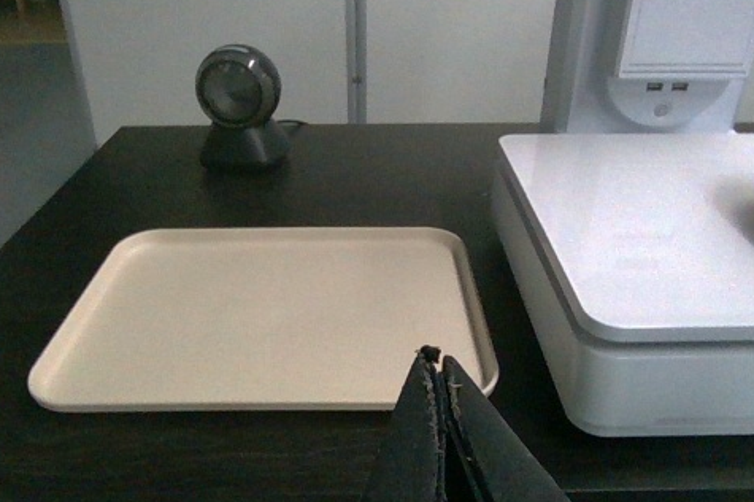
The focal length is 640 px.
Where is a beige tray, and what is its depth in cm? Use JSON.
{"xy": [242, 318], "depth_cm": 47.6}
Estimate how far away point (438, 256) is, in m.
0.54
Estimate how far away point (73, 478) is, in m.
0.35
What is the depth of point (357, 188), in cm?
67.8
